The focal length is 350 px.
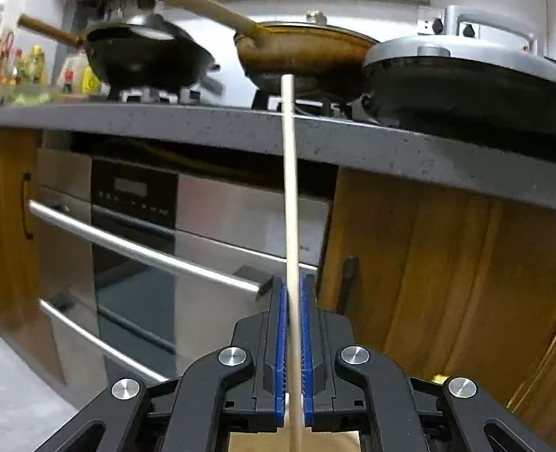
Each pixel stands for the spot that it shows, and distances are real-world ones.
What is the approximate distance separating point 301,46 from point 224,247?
348 millimetres

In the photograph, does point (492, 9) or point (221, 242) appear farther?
point (492, 9)

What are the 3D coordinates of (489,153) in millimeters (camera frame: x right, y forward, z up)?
(196, 271, 64)

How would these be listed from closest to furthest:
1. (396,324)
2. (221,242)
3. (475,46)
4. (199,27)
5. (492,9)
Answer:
(475,46) → (396,324) → (221,242) → (492,9) → (199,27)

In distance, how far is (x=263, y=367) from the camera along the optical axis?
81 millimetres

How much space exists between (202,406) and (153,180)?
0.427 meters

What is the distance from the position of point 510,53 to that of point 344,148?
0.195 metres

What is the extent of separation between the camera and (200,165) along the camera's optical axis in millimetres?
515

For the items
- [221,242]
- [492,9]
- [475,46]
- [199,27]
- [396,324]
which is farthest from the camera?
[199,27]

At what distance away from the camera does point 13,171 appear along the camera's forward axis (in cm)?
61.4

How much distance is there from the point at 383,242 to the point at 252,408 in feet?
1.012

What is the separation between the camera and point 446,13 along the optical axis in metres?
0.315

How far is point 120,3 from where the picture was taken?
3.377ft

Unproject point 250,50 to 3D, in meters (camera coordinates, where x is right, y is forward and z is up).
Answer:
(-0.052, 0.562, 0.314)

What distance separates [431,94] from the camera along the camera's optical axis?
0.895 ft

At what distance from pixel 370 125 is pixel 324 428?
290mm

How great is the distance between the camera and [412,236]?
341mm

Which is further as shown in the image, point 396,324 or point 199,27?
point 199,27

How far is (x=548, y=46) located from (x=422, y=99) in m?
0.743

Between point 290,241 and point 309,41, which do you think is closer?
point 290,241

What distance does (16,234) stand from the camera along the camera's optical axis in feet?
2.135

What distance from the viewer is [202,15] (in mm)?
417

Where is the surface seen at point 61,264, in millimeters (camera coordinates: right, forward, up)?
(-430, 586, -83)
